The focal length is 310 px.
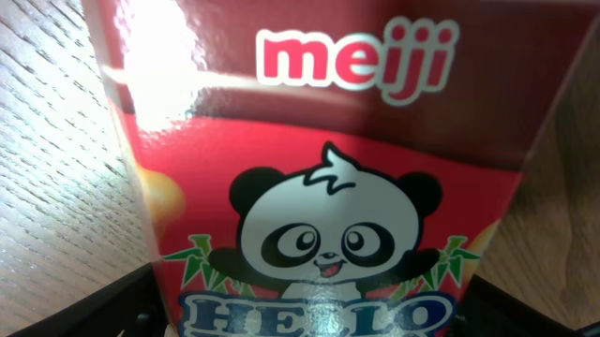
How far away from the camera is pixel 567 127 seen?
91mm

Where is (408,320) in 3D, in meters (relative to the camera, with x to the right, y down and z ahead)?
(0.023, 0.032, 0.064)

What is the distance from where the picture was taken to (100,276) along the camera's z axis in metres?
0.109

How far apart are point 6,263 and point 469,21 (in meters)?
0.147

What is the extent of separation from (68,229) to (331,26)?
0.107 meters

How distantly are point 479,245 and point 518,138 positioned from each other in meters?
0.021

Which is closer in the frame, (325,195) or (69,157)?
(325,195)

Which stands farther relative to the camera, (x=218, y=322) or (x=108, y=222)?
(x=108, y=222)

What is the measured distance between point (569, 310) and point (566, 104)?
0.374ft

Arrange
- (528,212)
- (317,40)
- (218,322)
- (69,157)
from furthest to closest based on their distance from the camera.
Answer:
(528,212) > (69,157) > (218,322) > (317,40)

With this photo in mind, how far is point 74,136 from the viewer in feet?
0.267

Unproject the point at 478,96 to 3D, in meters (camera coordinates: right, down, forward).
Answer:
(0.023, -0.009, 0.039)

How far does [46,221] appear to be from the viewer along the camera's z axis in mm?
95

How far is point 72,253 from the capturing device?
4.04 inches

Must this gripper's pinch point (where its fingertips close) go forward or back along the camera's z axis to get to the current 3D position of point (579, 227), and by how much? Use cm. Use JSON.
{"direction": "forward", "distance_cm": 1.8}

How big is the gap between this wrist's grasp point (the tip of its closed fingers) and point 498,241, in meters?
0.078

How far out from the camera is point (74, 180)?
88 millimetres

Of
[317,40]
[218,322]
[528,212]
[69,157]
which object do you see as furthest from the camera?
[528,212]

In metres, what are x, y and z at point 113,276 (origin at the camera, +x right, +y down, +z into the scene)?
(-0.069, 0.039, 0.110)

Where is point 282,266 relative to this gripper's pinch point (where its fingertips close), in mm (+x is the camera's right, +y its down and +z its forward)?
(-2, -17, -42)

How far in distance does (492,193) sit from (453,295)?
25mm

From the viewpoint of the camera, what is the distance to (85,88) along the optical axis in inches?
2.95

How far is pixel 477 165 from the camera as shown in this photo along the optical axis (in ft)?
0.148

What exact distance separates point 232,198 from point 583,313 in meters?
0.187

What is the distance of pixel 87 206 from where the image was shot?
0.093m

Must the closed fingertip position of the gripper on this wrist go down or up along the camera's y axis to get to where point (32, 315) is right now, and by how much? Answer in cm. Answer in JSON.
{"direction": "down", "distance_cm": 2.4}

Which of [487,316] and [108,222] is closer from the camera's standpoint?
[487,316]
